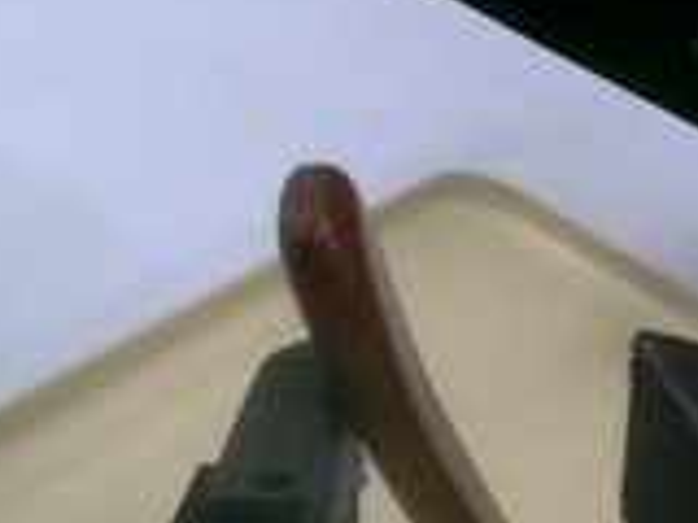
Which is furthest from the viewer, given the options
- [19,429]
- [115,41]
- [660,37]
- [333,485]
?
[660,37]

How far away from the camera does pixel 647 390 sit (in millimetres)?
94

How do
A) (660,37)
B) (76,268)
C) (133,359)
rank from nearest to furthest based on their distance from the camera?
1. (133,359)
2. (76,268)
3. (660,37)

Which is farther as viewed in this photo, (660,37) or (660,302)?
(660,37)

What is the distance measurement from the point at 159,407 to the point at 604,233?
24.0cm

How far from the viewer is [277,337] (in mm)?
281

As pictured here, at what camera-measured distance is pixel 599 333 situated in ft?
1.124

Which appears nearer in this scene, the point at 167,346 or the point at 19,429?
the point at 19,429

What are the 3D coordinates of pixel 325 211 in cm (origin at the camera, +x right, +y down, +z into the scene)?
(-0.2, -0.4, 8.5)

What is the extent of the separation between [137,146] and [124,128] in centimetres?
1.3

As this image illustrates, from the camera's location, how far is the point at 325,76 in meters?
0.456

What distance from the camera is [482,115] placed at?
478 mm

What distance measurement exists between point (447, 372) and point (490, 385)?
0.015 meters

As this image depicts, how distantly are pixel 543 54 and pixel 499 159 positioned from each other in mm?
171

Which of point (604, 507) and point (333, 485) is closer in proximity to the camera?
point (333, 485)

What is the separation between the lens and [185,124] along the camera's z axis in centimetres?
37.8

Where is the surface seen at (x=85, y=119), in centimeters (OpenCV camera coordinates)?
(-9.5, -5.1, 35.7)

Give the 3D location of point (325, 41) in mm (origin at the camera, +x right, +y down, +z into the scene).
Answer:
(-11, -110, 492)

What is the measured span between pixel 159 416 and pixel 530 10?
1185 millimetres

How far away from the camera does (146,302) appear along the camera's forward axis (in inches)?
11.15

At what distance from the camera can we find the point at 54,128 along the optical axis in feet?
1.135

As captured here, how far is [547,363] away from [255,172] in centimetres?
13.1

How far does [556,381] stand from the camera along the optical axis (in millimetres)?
309
